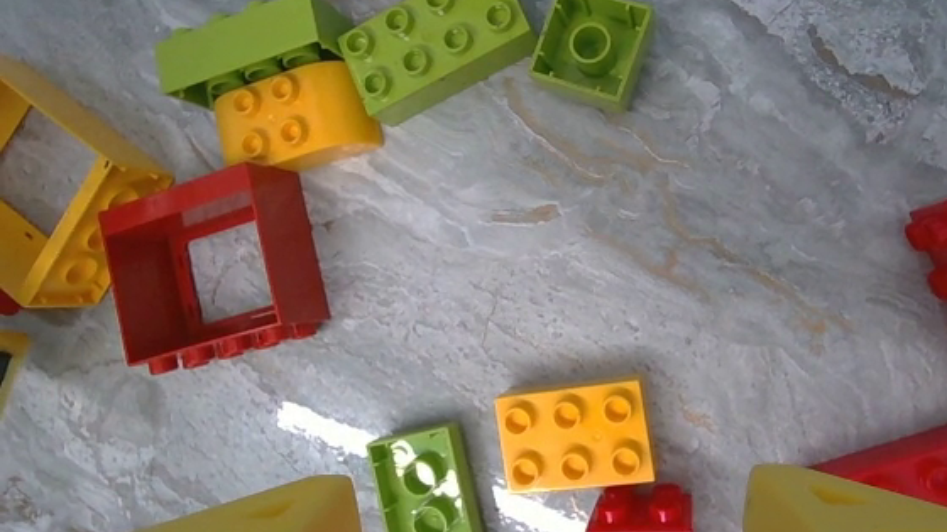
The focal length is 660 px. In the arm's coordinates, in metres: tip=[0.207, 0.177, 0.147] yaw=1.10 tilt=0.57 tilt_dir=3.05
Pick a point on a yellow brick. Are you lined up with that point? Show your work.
Yellow brick: pixel (580, 436)
Going straight down, the gripper lands at: (634, 394)
Gap right in the image ≈ -0.017 m
Gap up in the image ≈ -0.013 m
Image right, in the arm's axes = (cos(yaw), sin(yaw)) = (cos(1.10), sin(1.10)) = (0.454, 0.891)
Image up, in the arm's axes = (-sin(yaw), cos(yaw)) = (-0.891, 0.454)
Move = gap right * image right + gap up * image up = -0.017 * (0.454, 0.891) + (-0.013) * (-0.891, 0.454) = (0.004, -0.021) m
Goal = tip + move = (0.207, 0.177) + (0.004, -0.021) = (0.211, 0.156) m
Distance to move = sqrt(0.004^2 + (-0.021)^2) = 0.021 m
Lined up (within 0.02 m)? 0.021 >= 0.02, so no
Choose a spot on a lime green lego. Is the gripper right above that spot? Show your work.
Lime green lego: pixel (457, 31)
Going straight down, the gripper lands at: (634, 394)
Gap right in the image ≈ -0.054 m
Gap up in the image ≈ 0.119 m
Image right, in the arm's axes = (cos(yaw), sin(yaw)) = (cos(1.10), sin(1.10)) = (0.454, 0.891)
Image up, in the arm's axes = (-sin(yaw), cos(yaw)) = (-0.891, 0.454)
Move = gap right * image right + gap up * image up = -0.054 * (0.454, 0.891) + 0.119 * (-0.891, 0.454) = (-0.131, 0.006) m
Goal = tip + move = (0.207, 0.177) + (-0.131, 0.006) = (0.076, 0.183) m
Distance to move = sqrt((-0.131)^2 + 0.006^2) = 0.131 m
Lined up (within 0.02 m)? 0.131 >= 0.02, so no
